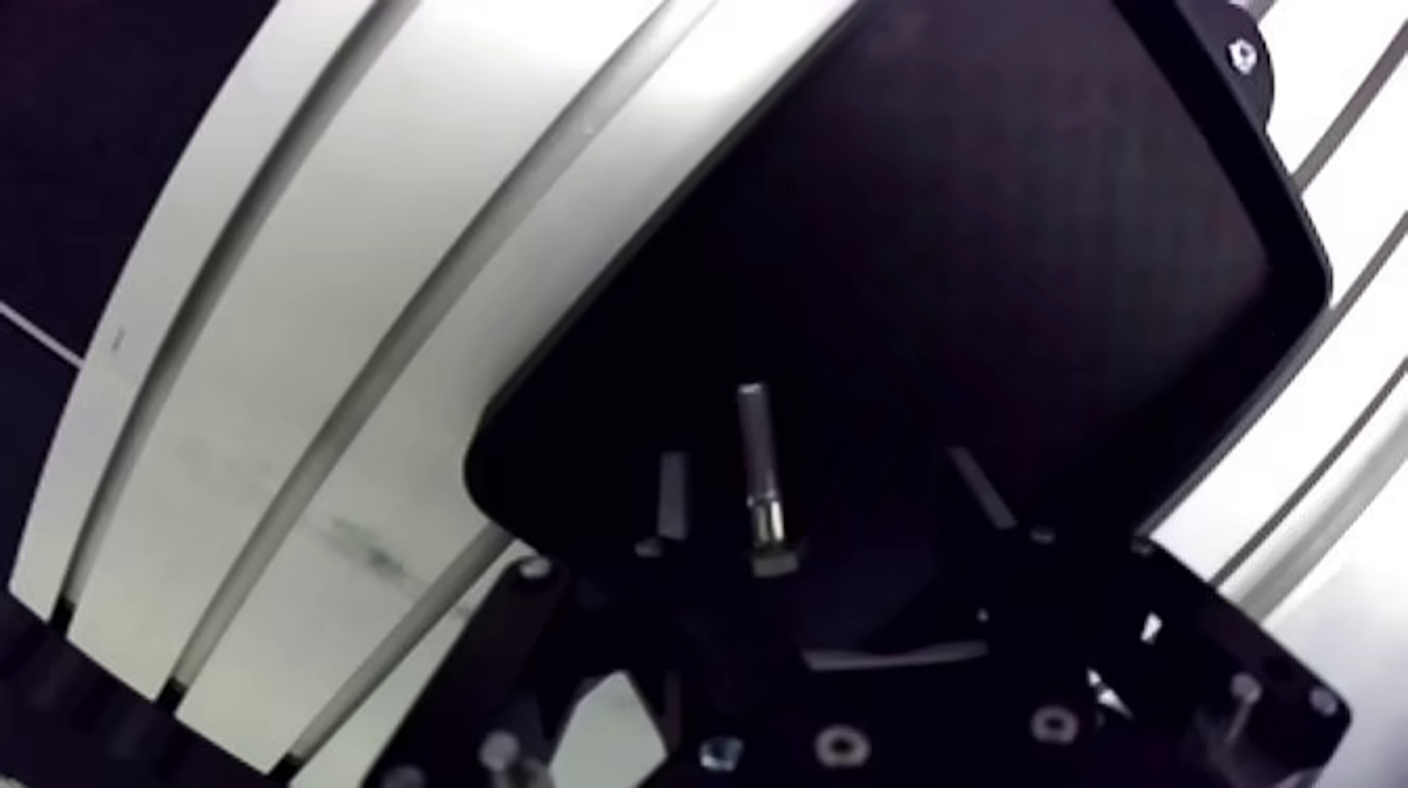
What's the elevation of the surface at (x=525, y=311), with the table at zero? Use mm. 0 mm.
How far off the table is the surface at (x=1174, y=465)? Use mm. 17 mm.
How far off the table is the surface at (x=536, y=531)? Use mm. 16 mm.
